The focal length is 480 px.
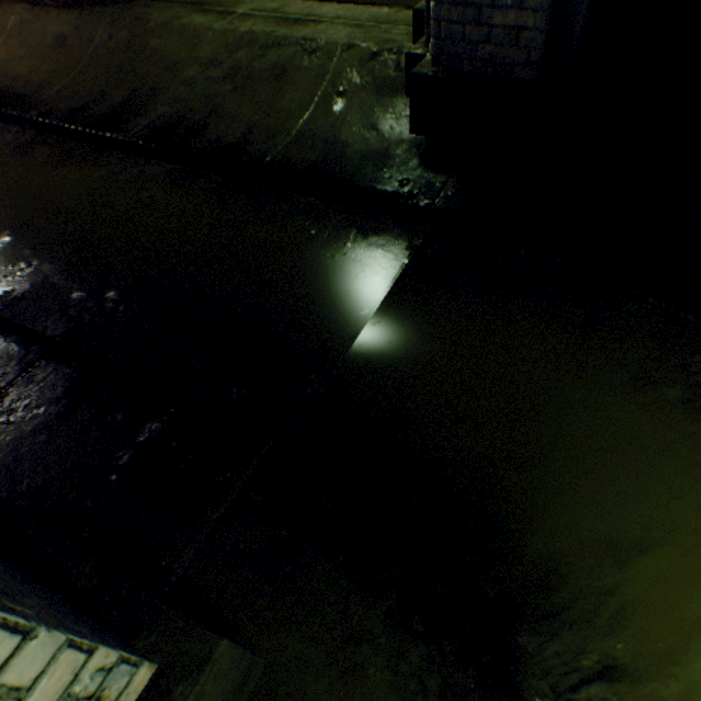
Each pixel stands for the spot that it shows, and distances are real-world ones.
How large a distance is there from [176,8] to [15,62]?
167cm

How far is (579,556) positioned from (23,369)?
250cm

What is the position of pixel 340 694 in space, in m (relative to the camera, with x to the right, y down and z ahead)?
(-0.02, 0.97, 1.38)

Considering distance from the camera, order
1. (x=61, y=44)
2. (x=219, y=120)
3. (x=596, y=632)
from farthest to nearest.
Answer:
(x=61, y=44) → (x=219, y=120) → (x=596, y=632)

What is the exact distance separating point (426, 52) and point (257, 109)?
1.35m

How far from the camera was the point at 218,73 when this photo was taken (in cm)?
402

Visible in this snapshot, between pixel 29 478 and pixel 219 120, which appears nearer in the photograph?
pixel 29 478

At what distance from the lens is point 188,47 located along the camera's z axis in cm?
420

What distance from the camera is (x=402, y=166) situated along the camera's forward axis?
3118 mm

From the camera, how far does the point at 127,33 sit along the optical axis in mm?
4479

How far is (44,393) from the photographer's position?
224 centimetres

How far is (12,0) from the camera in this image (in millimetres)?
5212

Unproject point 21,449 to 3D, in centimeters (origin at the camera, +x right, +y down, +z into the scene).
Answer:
(-131, 39, 203)

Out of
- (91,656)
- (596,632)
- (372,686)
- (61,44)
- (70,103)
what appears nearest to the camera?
(91,656)

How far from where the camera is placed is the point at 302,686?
4.57 ft

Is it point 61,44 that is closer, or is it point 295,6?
point 295,6

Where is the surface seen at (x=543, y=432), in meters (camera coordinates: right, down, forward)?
(0.82, 0.34, 1.98)

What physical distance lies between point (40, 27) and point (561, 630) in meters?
6.46

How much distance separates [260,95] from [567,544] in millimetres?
3716

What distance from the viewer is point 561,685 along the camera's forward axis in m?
1.46

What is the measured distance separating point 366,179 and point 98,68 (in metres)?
3.08

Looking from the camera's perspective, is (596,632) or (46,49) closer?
(596,632)

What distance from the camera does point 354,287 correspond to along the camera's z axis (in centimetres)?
266
